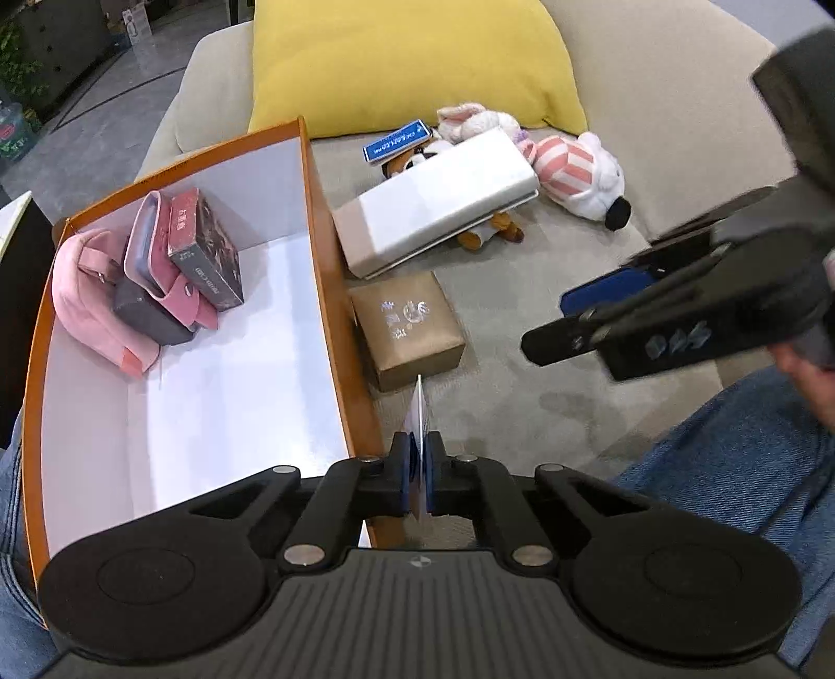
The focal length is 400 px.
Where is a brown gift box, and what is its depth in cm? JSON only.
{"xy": [407, 329], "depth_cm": 24.7}
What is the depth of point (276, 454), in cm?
25.4
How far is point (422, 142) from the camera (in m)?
0.305
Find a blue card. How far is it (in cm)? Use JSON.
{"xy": [397, 142], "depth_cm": 30.7}
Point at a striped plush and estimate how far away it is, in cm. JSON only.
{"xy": [580, 178], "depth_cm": 30.8}
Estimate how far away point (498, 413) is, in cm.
27.8
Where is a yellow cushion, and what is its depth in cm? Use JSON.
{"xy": [407, 58], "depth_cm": 37.1}
